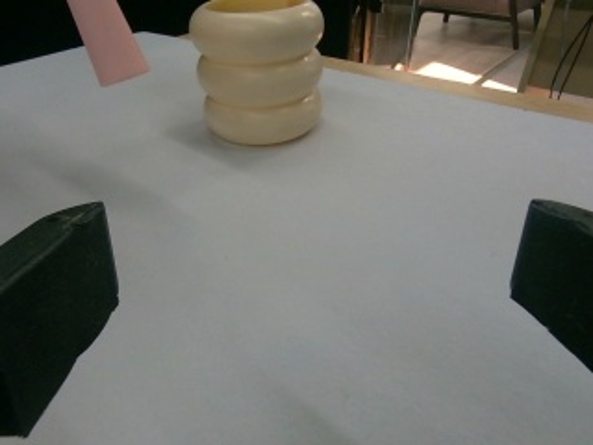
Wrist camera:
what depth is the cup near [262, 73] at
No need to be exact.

Around 294 mm.

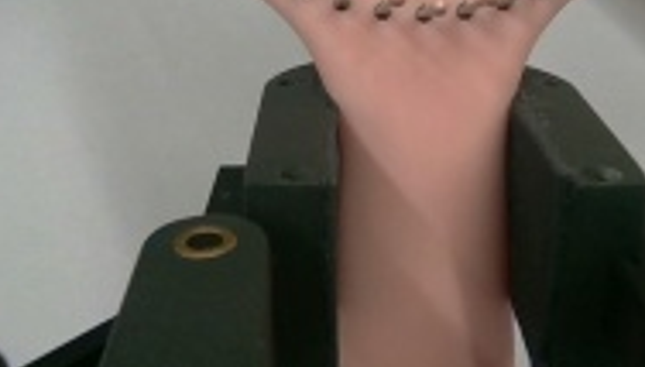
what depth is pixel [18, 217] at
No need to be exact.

Around 194 mm.

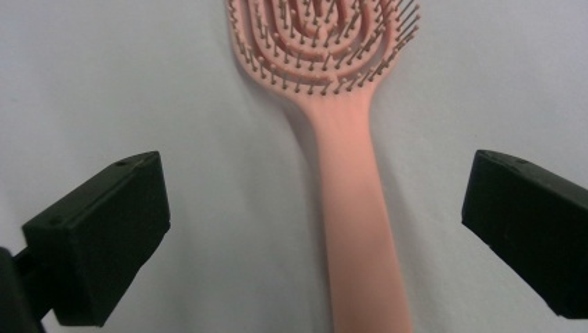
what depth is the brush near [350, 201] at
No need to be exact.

Around 120 mm.

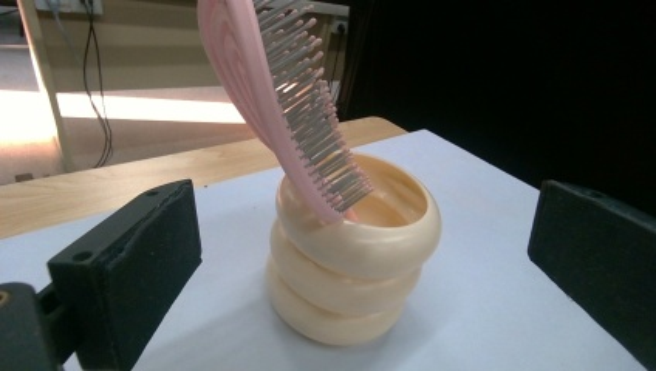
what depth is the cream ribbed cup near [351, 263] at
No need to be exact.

Around 176 mm.

